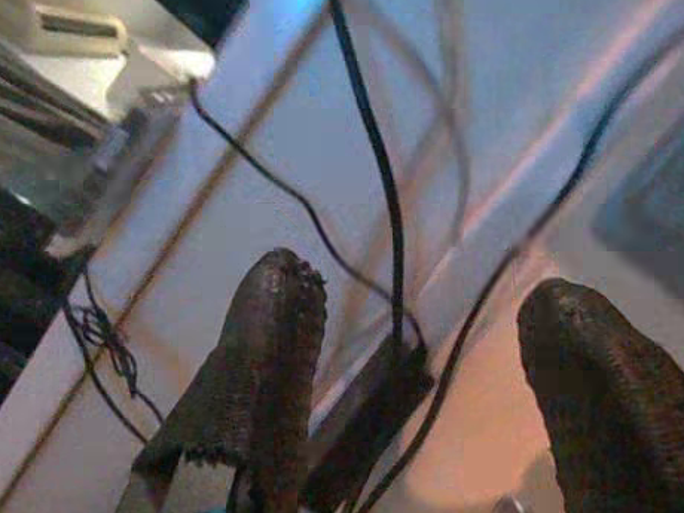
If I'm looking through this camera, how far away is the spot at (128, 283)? It's about 17.1 in away.
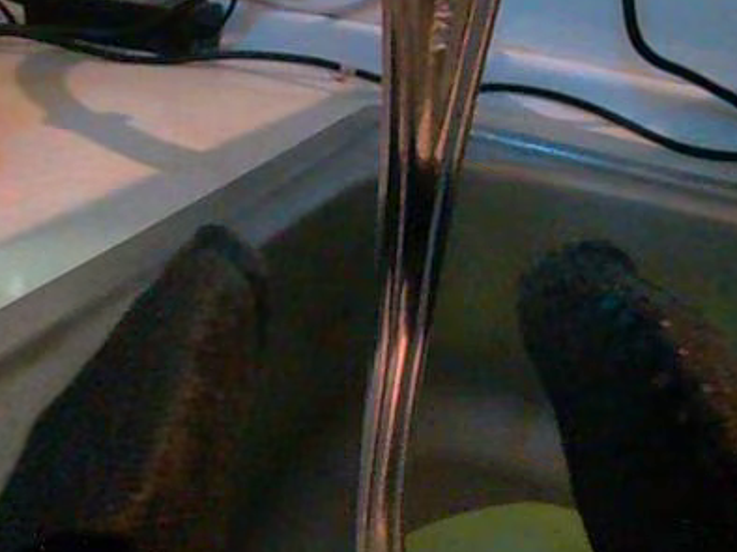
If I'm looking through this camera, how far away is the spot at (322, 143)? It's about 14.8 in away.
